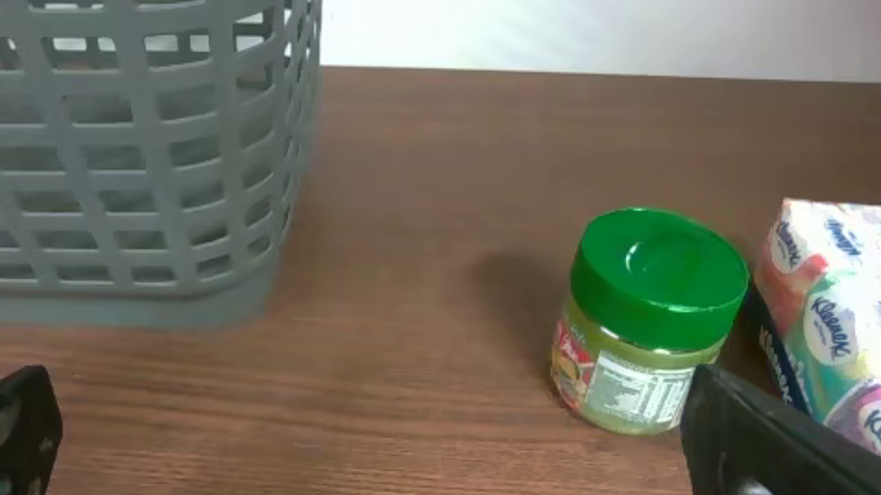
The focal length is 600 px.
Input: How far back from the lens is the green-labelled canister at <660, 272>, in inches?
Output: 9.3 in
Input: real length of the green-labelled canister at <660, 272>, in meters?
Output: 0.098 m
